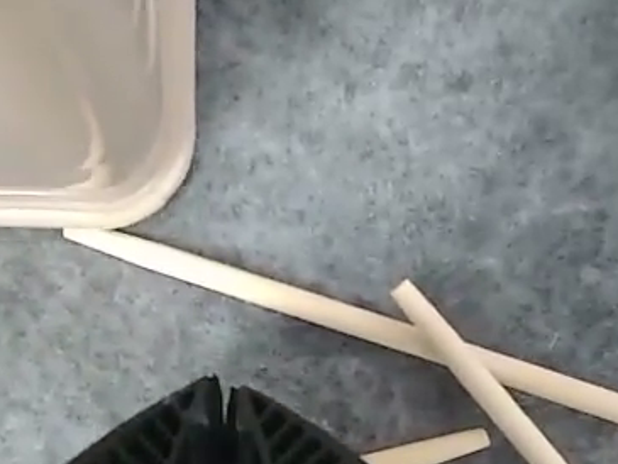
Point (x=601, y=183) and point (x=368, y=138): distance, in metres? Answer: 0.047 metres
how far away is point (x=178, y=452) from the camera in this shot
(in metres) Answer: 0.107 metres
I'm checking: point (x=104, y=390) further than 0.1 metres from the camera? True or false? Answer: True
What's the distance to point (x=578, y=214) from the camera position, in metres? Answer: 0.156 metres
